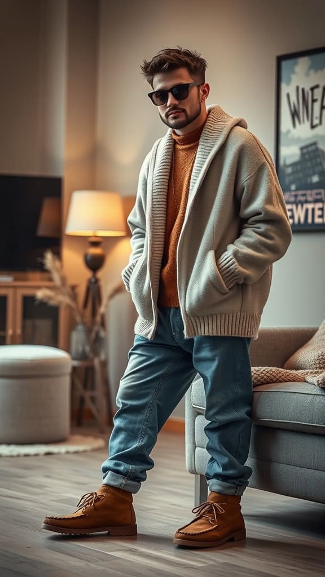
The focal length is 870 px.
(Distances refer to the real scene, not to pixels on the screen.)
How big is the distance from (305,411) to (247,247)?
544 millimetres

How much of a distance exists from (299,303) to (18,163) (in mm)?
2218

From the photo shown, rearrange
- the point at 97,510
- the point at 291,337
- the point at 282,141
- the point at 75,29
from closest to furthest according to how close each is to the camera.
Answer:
the point at 97,510, the point at 291,337, the point at 282,141, the point at 75,29

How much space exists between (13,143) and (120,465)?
11.1 ft

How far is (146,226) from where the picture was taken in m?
2.69

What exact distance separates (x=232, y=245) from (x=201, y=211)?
154 millimetres

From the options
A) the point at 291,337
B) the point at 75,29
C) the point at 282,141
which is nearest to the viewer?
the point at 291,337

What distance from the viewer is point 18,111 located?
5531mm

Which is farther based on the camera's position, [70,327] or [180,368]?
[70,327]

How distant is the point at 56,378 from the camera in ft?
14.9

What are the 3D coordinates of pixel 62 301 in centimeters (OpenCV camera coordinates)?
(-57, 8, 504)

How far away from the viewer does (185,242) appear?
2.54 metres

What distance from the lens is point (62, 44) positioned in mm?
5414

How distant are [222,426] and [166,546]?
38 cm

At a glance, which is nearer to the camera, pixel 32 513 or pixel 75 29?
pixel 32 513

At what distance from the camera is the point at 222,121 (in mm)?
2639

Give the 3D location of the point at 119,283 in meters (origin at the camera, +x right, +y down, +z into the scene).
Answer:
(-0.26, -0.03, 5.18)

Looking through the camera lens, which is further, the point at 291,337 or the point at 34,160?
the point at 34,160

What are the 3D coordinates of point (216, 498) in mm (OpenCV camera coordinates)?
(157, 614, 2547)

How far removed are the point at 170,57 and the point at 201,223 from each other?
492 millimetres

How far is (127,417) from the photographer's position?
262 centimetres

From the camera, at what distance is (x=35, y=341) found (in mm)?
5203

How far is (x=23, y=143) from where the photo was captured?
5.55 metres
